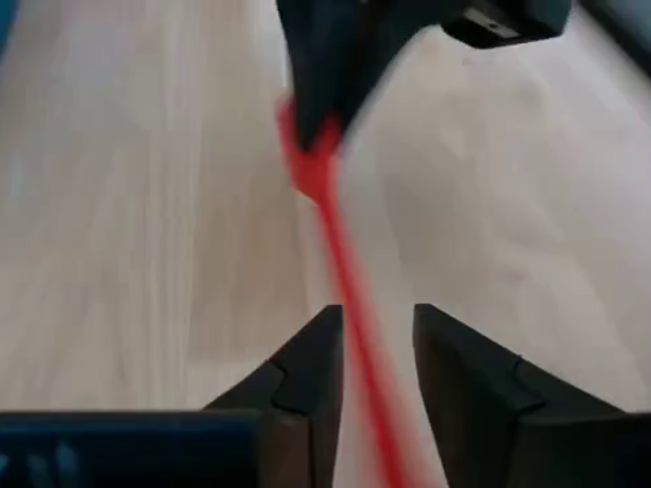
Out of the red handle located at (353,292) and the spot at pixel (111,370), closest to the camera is the spot at pixel (111,370).
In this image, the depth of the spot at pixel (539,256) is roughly 22 cm.
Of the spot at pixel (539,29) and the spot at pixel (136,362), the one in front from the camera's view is the spot at pixel (136,362).
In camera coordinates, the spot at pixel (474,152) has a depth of 26 cm.
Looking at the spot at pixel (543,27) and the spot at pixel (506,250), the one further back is the spot at pixel (506,250).
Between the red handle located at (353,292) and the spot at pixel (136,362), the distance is 9 cm.
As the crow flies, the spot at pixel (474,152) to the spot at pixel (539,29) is 8 cm.
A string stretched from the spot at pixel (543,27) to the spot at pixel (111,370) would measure 22 cm.
